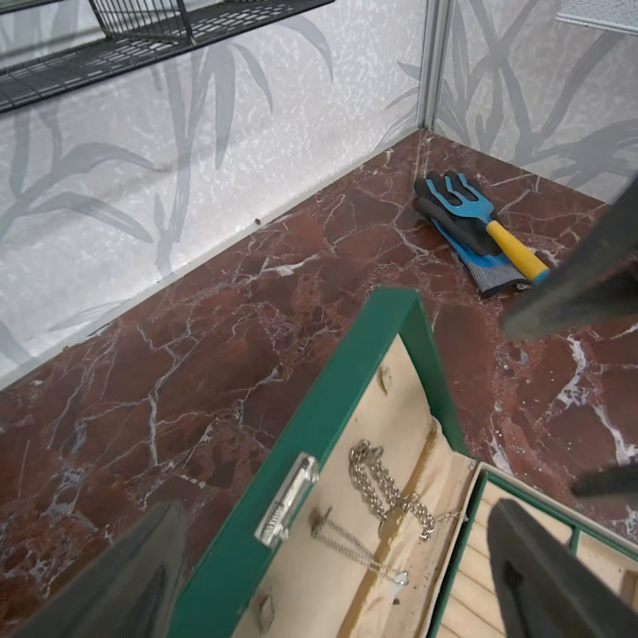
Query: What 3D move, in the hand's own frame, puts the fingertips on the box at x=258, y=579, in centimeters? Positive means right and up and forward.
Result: -2.6, -4.2, 0.9
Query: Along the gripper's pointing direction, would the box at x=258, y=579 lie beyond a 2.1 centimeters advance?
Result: no
